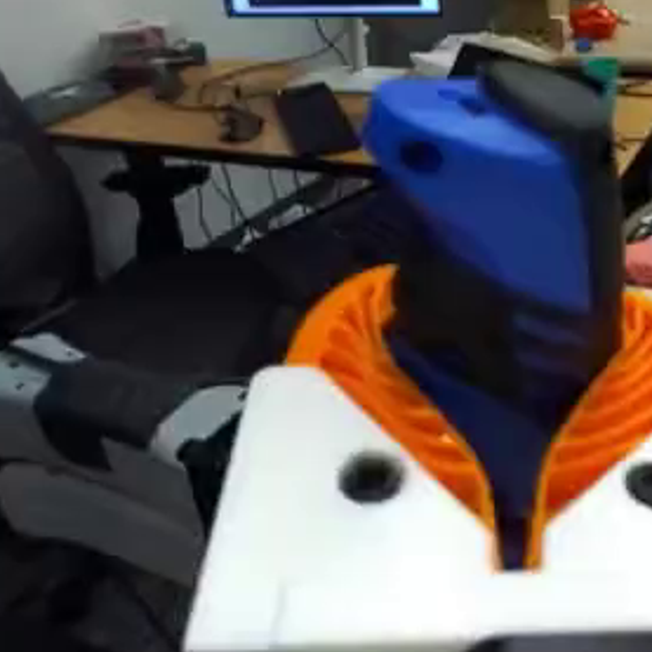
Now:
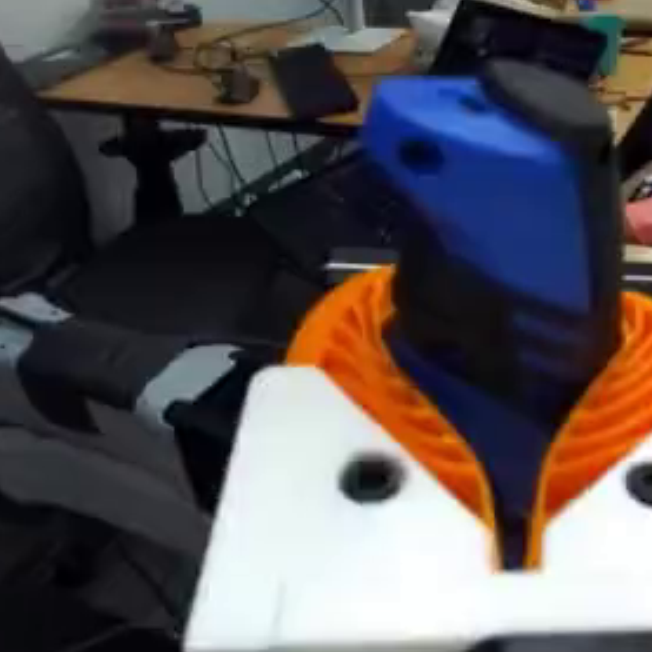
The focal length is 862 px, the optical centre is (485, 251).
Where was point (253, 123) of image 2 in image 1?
[255, 161]
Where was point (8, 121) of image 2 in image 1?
[14, 156]
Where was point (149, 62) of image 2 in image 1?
[154, 99]
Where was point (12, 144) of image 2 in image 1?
[18, 180]
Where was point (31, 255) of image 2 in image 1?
[33, 290]
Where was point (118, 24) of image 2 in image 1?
[124, 62]
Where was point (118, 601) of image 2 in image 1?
[112, 637]
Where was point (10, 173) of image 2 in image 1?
[15, 208]
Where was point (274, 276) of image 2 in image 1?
[274, 312]
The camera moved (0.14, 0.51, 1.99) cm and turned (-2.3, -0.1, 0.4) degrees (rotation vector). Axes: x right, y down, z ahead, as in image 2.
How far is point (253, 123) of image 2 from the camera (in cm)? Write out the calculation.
Match in image 1: (255, 161)
Lens distortion: small
Corrected for the turn = (255, 161) rotated by (2.3, 0.1, -0.4) degrees = (255, 128)
Parallax in y = 128 - 123 = 5 px, too small to triangulate
Depth by eye: about 169.7 cm
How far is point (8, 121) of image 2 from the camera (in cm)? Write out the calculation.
Match in image 1: (14, 156)
Lens distortion: small
Corrected for the turn = (14, 156) rotated by (2.3, 0.1, -0.4) degrees = (13, 124)
Parallax in x = 13 - 8 = 5 px, too small to triangulate
Depth by eye: about 178.2 cm
